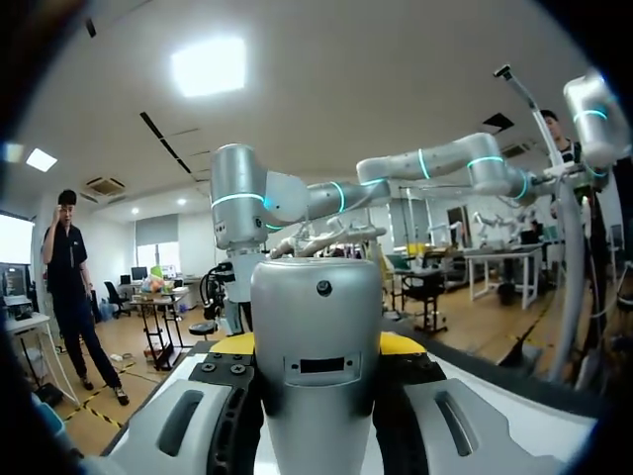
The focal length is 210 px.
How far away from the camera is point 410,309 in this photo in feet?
9.277

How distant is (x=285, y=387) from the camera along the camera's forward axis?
64 millimetres

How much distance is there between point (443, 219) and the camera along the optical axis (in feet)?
15.676

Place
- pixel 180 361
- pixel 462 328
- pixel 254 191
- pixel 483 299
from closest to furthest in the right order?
1. pixel 254 191
2. pixel 180 361
3. pixel 462 328
4. pixel 483 299

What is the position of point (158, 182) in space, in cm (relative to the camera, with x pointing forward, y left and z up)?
(286.3, 298.3, 114.4)

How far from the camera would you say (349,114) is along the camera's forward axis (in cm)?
218.3

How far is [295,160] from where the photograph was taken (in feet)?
11.011

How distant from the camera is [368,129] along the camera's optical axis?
253.7 centimetres

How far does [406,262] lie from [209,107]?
107.98 inches

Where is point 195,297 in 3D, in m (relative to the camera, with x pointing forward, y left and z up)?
(4.126, 2.923, -1.219)

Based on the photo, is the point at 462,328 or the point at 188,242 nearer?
the point at 462,328

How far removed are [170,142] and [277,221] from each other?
2.723 metres

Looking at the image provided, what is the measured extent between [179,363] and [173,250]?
15.620 feet

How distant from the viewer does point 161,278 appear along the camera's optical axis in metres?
1.660

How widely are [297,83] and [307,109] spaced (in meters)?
0.454

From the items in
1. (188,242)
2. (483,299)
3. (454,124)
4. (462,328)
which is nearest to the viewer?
(462,328)

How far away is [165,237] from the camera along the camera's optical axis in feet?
13.056

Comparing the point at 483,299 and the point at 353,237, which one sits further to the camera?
the point at 483,299

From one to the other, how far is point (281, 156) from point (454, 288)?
4.105 meters

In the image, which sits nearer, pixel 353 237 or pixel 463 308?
pixel 353 237

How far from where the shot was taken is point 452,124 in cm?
222.2

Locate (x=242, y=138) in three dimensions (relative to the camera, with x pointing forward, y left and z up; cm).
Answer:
(239.2, 104.6, 142.3)

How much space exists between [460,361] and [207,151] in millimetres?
3313
